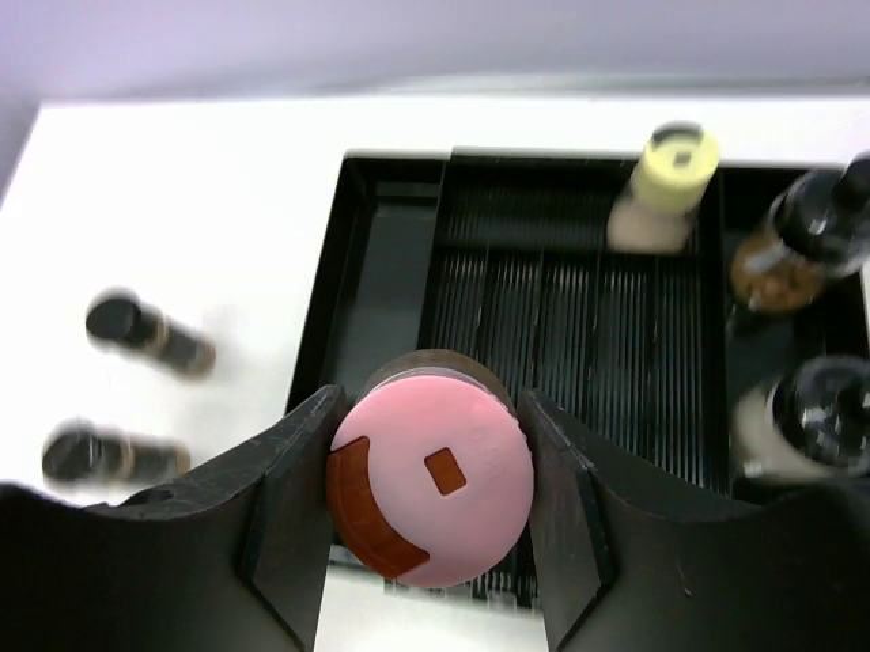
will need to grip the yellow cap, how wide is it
about 4.5 centimeters
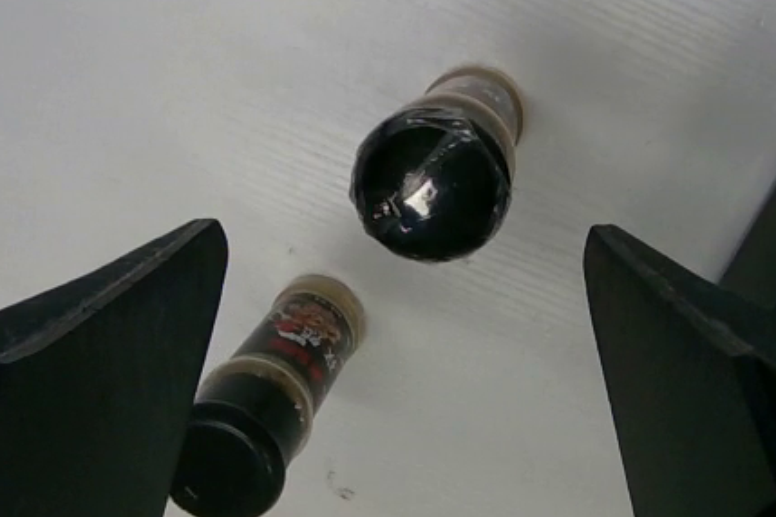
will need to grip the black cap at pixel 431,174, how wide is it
about 4.0 centimeters
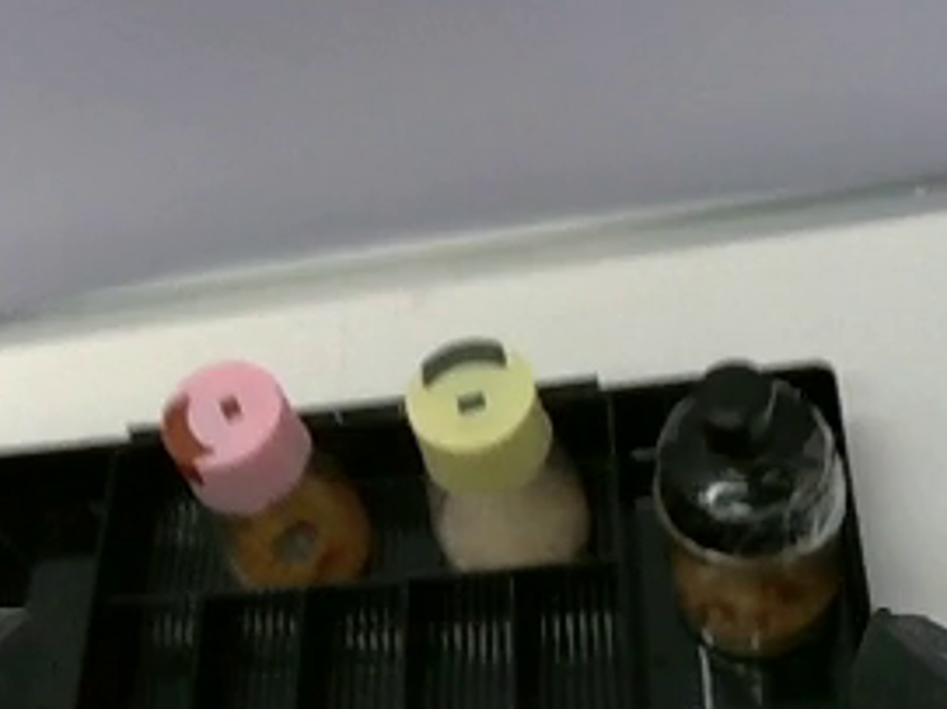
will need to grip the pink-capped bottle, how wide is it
about 4.4 centimeters
